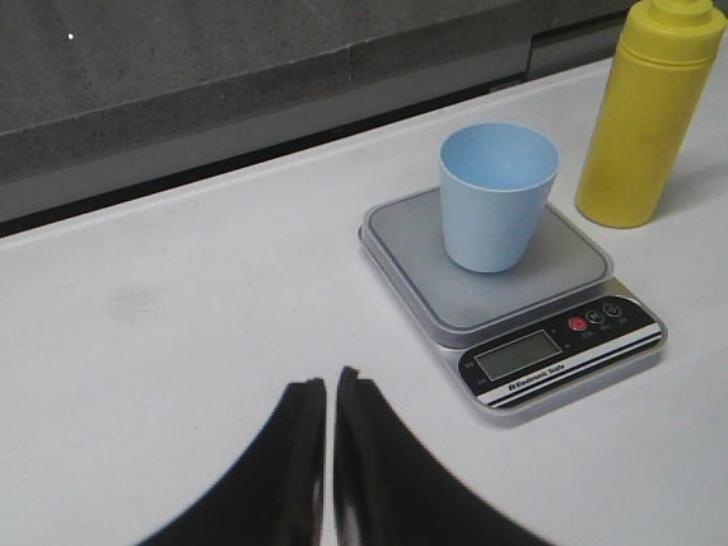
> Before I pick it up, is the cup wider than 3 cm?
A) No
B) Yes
B
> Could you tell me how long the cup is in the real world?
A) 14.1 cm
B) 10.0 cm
B
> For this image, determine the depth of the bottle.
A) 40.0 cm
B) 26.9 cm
A
